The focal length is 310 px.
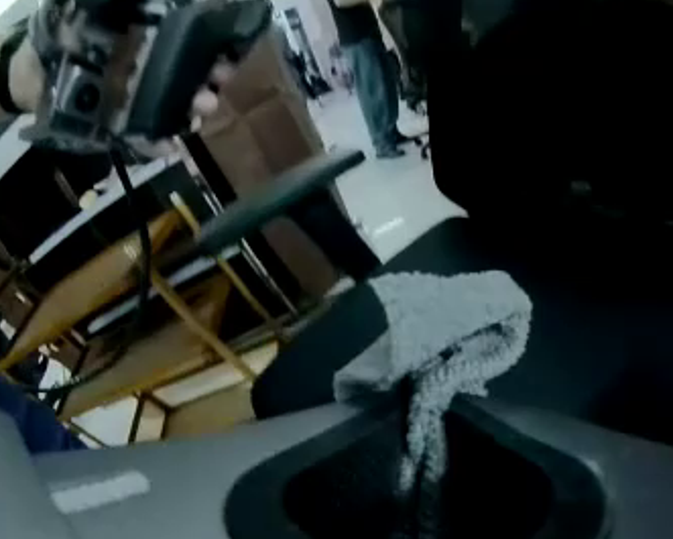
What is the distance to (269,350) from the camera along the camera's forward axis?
1041 millimetres

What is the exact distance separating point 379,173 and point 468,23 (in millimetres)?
1988

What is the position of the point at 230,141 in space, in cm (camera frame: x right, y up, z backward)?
(-28.3, 31.8, -77.0)

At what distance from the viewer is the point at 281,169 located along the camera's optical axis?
85.2 centimetres

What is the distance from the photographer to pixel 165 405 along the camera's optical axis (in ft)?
3.848

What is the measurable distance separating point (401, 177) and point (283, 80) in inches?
58.10

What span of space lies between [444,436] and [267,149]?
847 millimetres

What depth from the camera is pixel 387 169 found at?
2255mm

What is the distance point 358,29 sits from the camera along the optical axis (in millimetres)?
1782

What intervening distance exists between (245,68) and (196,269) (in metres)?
0.568

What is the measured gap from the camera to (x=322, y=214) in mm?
430

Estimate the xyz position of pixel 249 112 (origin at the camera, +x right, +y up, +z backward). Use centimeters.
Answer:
(-24.0, 39.0, -75.2)

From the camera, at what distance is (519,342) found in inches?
3.61

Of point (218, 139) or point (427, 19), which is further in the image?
point (218, 139)

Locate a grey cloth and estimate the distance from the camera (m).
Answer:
(440, 328), 0.092 m

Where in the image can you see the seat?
[613,328]

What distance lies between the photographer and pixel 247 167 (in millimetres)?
820

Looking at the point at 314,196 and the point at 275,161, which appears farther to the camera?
the point at 275,161

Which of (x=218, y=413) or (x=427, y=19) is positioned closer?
(x=427, y=19)
